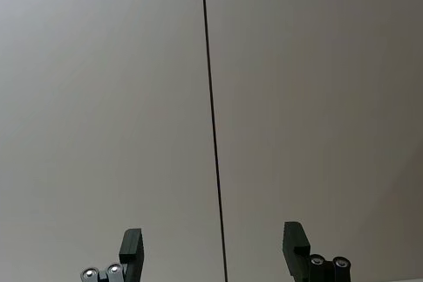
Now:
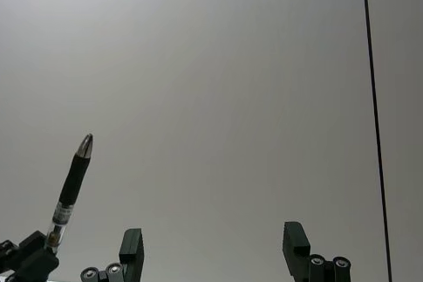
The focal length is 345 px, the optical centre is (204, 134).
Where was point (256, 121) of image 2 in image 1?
[106, 126]
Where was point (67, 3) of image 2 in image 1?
out of view
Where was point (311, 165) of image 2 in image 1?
[158, 169]
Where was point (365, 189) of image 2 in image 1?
[205, 190]
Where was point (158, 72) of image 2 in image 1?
out of view
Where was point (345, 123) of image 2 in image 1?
[189, 130]
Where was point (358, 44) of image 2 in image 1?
[200, 60]
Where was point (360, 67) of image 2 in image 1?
[202, 80]
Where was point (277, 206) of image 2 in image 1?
[126, 210]
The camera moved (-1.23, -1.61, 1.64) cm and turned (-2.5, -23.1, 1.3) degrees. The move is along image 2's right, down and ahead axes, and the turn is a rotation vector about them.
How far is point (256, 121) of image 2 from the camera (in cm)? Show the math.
Match in image 1: (106, 126)
Lens distortion: small
Without the rotation = (106, 126) rotated by (2.5, 23.1, -1.3) degrees = (247, 112)
Shift in x = 247 − 256 = -9 px, too small to triangulate
Estimated depth ≈ 53.5 cm
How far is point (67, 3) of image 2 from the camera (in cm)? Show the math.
Match in image 1: out of view, so can't triangulate
Estimated depth ≈ 62.9 cm
